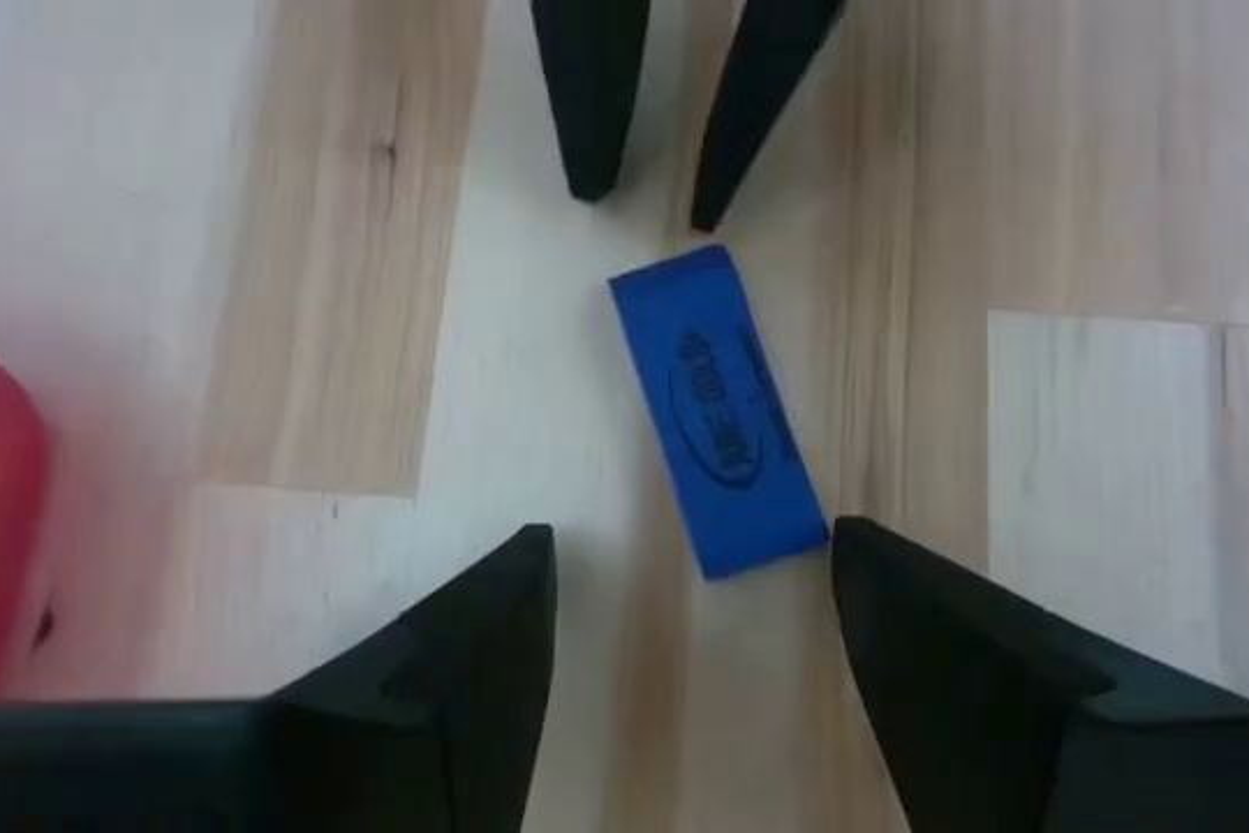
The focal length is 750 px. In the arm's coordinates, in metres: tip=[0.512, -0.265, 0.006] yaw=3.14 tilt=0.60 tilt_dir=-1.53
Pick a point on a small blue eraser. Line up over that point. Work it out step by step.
Small blue eraser: pixel (720, 415)
Where the gripper would land: (694, 555)
Error right in the image ~ 0.004 m
Error up in the image ~ 0.020 m
Image right, in the arm's axes = (cos(yaw), sin(yaw)) = (cos(3.14), sin(3.14)) = (-1.000, 0.002)
Image up, in the arm's axes = (-sin(yaw), cos(yaw)) = (-0.002, -1.000)
Move = error right * image right + error up * image up = 0.004 * (-1.000, 0.002) + 0.020 * (-0.002, -1.000) = (-0.004, -0.020) m
New position = tip + move = (0.512, -0.265) + (-0.004, -0.020) = (0.508, -0.285) m
Length of the move = sqrt((-0.004)**2 + (-0.020)**2) = 0.02040 m
Lined up before the move (within 0.02 m)? 0.02040 >= 0.02, so no
